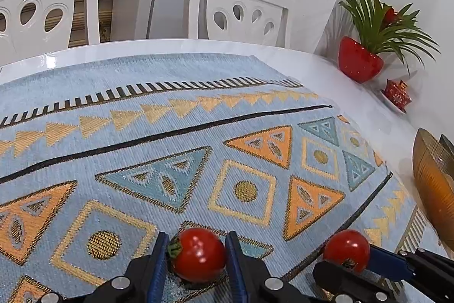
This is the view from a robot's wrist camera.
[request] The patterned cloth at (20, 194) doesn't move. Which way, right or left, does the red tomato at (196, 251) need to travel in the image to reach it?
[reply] left
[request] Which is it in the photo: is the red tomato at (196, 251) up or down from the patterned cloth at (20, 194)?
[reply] down
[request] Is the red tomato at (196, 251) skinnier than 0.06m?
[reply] yes
